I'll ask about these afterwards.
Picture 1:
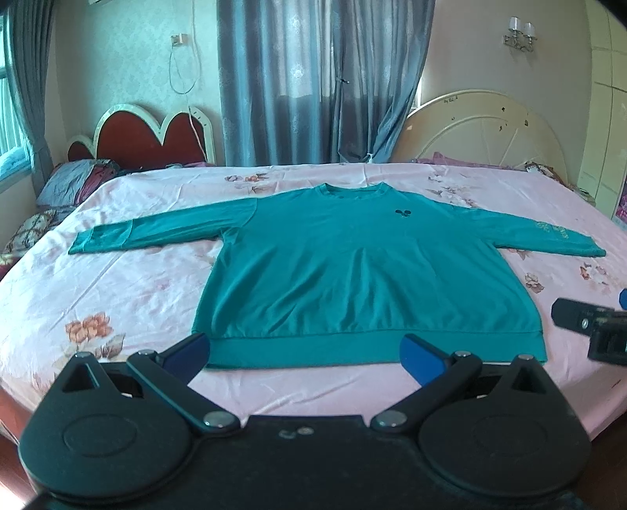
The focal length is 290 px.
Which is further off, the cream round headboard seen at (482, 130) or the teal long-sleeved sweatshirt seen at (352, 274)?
cream round headboard

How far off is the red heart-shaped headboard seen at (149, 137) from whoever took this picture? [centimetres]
173

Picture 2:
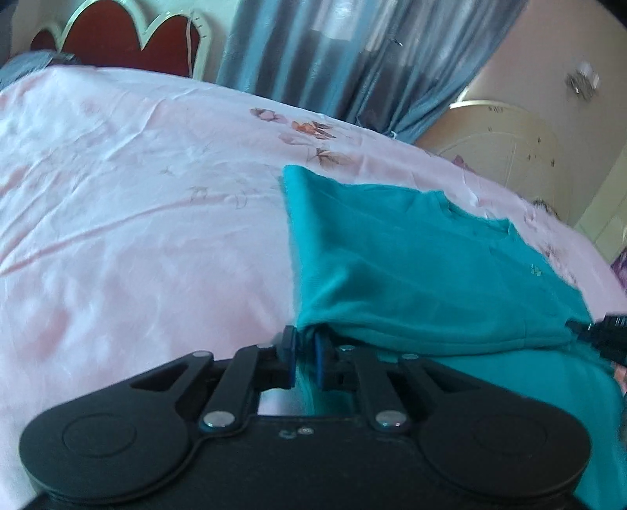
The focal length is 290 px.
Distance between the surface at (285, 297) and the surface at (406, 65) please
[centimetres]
160

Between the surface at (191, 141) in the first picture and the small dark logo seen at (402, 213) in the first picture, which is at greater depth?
surface at (191, 141) in the first picture

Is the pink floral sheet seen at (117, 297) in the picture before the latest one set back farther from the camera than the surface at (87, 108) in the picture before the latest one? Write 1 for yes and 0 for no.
0

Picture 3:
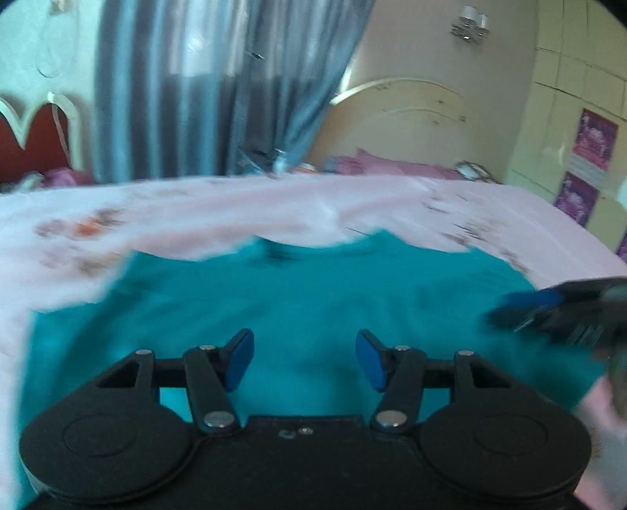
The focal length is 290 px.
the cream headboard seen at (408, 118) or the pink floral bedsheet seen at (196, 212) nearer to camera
pink floral bedsheet

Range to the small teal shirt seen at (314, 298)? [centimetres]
25

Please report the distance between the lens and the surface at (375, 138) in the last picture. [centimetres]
163

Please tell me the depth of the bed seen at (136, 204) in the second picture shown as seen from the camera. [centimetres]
18

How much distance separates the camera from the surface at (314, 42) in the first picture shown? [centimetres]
142

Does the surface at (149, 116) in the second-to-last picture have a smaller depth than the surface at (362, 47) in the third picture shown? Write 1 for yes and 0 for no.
1

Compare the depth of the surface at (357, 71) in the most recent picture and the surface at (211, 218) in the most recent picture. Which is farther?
surface at (357, 71) in the most recent picture

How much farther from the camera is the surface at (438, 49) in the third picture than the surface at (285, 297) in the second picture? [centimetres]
120

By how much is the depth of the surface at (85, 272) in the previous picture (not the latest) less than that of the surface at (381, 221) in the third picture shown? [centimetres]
27

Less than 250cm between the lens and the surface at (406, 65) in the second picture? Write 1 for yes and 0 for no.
1

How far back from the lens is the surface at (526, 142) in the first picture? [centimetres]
170

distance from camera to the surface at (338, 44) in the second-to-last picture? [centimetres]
114

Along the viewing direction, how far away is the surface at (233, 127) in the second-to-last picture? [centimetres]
30

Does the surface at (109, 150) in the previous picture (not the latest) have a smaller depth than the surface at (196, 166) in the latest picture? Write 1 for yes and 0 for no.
1

